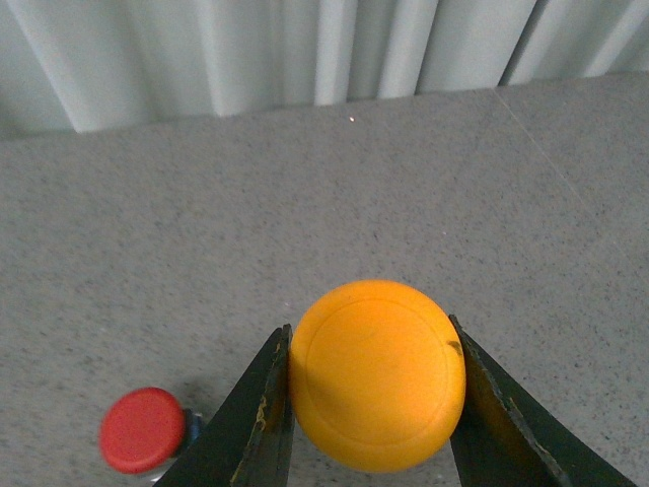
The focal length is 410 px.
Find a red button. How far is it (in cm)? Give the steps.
Location: (143, 426)
Edges: (122, 396), (160, 463)
Apparent size = sqrt((160 - 122)^2 + (463 - 396)^2) = 77 px
Physical size: about 3.7 cm
Depth = focal length * physical size / apparent size = 410 * 3.7 / 77 = 19.7 cm
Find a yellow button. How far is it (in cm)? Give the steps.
Location: (377, 379)
Edges: (290, 375), (464, 375)
Apparent size = 464 - 290 = 174 px
Physical size: about 3.5 cm
Depth = focal length * physical size / apparent size = 410 * 3.5 / 174 = 8.2 cm
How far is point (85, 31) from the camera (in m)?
0.35
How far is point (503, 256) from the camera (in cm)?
34.8
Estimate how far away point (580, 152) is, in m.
0.44
